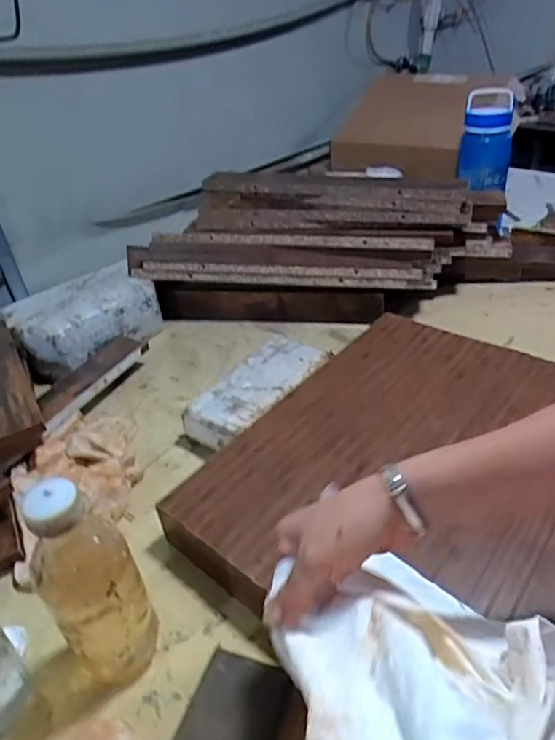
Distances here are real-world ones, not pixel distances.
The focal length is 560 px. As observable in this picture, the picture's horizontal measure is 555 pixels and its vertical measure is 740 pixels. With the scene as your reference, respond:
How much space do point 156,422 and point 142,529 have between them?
0.640 ft

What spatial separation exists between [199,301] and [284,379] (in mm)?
350

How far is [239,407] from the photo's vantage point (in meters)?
0.700

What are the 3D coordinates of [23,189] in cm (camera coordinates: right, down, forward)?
(-55.2, -39.4, 120.8)

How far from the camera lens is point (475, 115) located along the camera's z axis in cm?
121.3

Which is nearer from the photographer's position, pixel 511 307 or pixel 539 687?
pixel 539 687

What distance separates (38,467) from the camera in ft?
2.300

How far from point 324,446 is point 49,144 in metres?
1.361

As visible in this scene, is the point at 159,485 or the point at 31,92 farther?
the point at 31,92

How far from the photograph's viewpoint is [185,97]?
1526 millimetres

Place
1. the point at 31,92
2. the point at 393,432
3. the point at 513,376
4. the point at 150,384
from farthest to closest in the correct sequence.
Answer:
the point at 31,92
the point at 150,384
the point at 513,376
the point at 393,432

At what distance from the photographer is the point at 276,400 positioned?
28.13 inches

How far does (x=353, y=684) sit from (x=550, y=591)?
22.4 cm

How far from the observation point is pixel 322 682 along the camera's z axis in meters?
0.321

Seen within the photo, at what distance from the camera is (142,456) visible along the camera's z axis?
732 millimetres

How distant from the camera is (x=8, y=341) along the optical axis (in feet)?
3.096

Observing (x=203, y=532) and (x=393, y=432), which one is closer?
(x=203, y=532)

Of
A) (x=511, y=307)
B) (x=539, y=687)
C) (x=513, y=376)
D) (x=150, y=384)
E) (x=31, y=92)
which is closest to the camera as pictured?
(x=539, y=687)

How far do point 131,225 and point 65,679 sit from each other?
1.136 m

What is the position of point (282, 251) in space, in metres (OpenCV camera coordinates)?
(0.009, -0.199, 0.935)

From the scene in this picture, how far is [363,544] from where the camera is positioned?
35.2cm

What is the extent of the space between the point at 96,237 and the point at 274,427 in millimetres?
918

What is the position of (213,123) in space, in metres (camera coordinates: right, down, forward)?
(-0.186, -0.720, 1.622)
